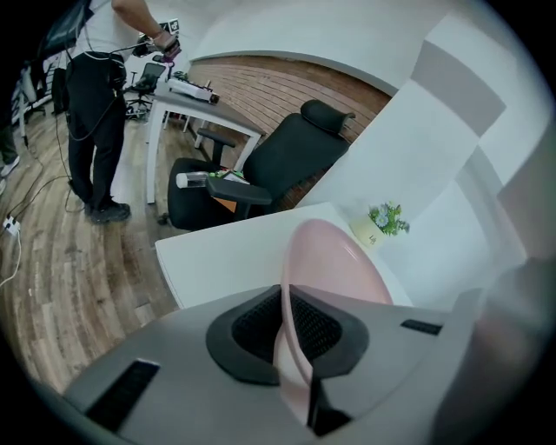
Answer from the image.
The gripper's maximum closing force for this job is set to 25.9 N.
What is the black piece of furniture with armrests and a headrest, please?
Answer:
An office chair.
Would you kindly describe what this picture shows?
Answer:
A tilted fisheye view from a gripper holding a pink, rounded object over a white surface, with a black office chair, a potted plant, a desk and a person standing on a wood-look floor.
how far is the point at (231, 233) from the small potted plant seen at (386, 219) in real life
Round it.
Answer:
41 centimetres.
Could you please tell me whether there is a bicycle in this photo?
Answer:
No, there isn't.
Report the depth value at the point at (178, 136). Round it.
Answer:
155 centimetres.
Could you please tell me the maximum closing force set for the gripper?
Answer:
The maximum closing force is set to 25.9 N.
